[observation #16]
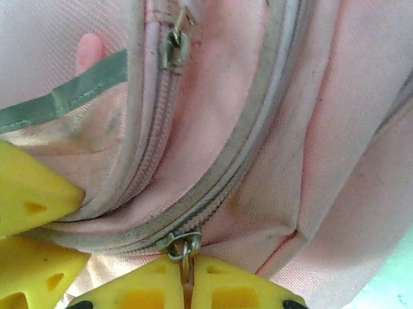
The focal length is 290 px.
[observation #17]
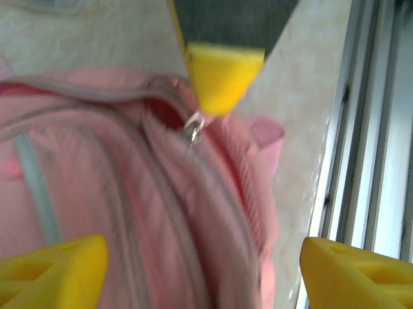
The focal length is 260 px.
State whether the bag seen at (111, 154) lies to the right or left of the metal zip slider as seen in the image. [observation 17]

Left

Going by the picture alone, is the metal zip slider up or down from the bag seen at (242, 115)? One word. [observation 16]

Up

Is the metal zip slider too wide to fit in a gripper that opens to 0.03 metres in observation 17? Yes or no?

No

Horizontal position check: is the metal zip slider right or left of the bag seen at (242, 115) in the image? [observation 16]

Left

